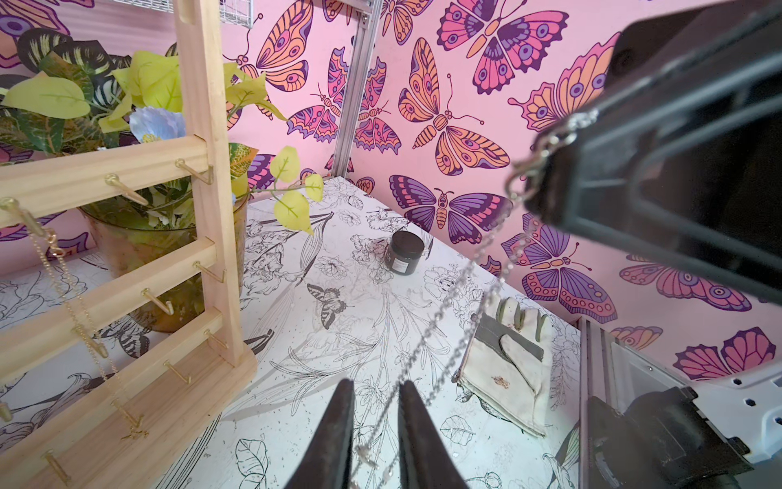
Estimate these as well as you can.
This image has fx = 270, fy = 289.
<question>A tight bounding box around the hook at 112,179 must grow to also include the dark jar. Which side edge has to be pushed outward, the left or right one?</question>
<answer>right</answer>
<question>Which way, right or left, is the correct direction to pan the camera to centre the jewelry display stand at 169,393?</question>
<answer>left</answer>
<question>Which way, right or left, is the wrong direction to pan the camera to centre the hook?</question>
<answer>right</answer>
<question>After exchanging the positions of the dark jar and the hook, would the camera see the hook as the more distant of the two?</question>
<answer>yes</answer>
